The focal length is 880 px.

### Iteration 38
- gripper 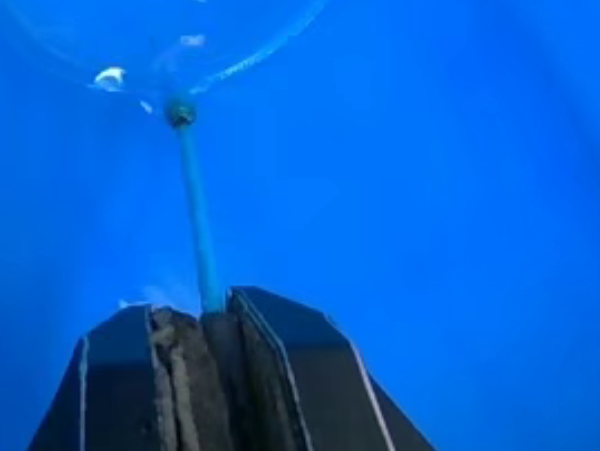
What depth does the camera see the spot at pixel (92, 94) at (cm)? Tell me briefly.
Maybe 15.7 centimeters.
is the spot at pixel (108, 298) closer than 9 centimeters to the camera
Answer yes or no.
no

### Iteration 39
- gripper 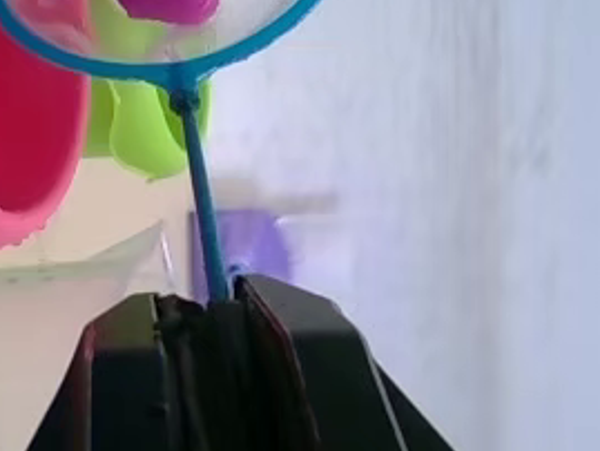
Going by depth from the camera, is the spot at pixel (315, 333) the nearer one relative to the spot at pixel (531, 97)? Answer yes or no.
yes
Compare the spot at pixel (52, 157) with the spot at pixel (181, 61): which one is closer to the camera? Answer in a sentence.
The spot at pixel (181, 61) is closer to the camera.
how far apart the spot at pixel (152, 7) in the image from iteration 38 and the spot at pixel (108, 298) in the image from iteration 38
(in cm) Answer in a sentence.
They're about 5.8 centimeters apart.
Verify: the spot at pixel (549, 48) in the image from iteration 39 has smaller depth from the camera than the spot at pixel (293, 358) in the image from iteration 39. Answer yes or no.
no
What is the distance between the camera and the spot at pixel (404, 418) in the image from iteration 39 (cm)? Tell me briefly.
Depth: 6.9 centimeters.
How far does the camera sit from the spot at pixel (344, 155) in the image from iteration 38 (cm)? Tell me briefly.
Somewhere near 17.3 centimeters.
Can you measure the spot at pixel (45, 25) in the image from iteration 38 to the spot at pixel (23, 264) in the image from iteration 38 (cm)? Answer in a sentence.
It's about 4.6 centimeters.
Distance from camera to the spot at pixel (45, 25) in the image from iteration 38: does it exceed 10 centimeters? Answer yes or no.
yes
